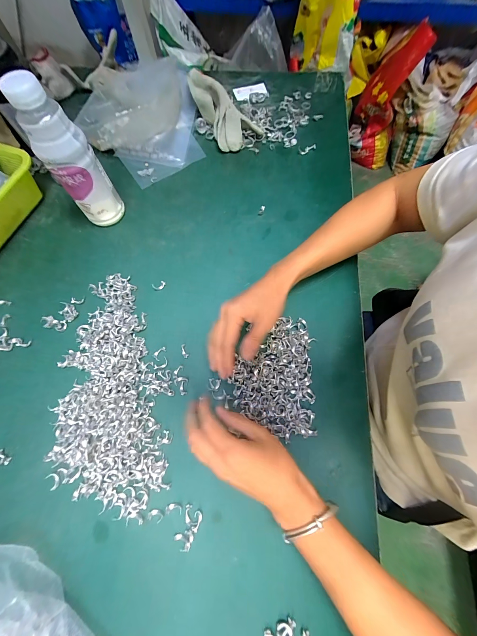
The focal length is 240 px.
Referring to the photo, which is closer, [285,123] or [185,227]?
[185,227]

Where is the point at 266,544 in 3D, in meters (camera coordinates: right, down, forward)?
(0.031, 0.252, 0.270)

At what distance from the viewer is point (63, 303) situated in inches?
14.98

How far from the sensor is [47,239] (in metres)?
0.436

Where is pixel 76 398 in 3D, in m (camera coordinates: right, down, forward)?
(-0.215, 0.107, 0.325)

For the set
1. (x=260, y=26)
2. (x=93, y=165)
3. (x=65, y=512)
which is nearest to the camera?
(x=65, y=512)

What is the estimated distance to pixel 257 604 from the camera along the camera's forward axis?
254 mm

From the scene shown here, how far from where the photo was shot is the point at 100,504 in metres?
0.285

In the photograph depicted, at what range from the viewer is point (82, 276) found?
0.408 m

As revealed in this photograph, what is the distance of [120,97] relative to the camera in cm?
55.2

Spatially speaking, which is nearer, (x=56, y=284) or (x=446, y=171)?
(x=446, y=171)

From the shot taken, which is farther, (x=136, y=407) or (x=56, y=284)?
(x=56, y=284)

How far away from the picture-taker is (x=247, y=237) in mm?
429

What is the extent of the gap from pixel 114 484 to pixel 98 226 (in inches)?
16.03

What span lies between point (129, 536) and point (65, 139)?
0.487 meters

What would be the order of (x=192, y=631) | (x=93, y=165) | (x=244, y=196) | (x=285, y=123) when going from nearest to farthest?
(x=192, y=631) → (x=93, y=165) → (x=244, y=196) → (x=285, y=123)

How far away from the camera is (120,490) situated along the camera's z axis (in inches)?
11.43

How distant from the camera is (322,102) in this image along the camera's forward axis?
549 mm

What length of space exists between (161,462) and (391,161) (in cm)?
197.9

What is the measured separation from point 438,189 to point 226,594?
19.04 inches

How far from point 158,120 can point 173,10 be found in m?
1.283

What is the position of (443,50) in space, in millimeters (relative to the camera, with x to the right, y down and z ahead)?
(1090, -1419, 1293)

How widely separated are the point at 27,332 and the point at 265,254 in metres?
0.389
